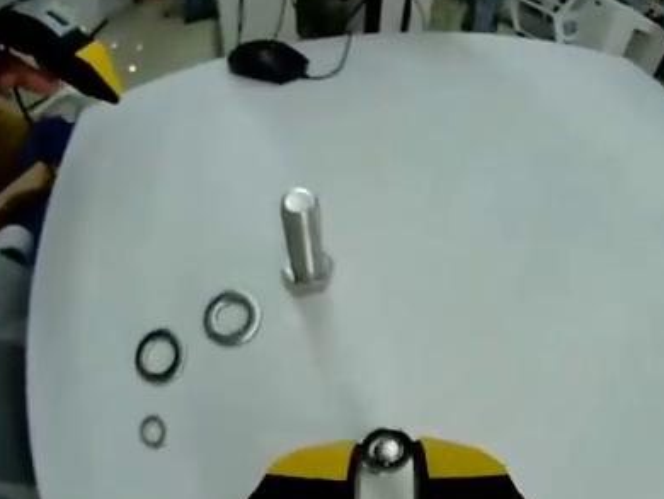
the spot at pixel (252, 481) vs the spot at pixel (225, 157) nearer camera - The spot at pixel (252, 481).
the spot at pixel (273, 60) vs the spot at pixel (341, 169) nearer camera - The spot at pixel (341, 169).
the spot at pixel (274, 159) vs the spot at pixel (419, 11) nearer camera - The spot at pixel (274, 159).
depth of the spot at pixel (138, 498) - 14.7 centimetres.
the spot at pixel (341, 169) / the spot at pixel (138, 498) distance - 27.5 centimetres.
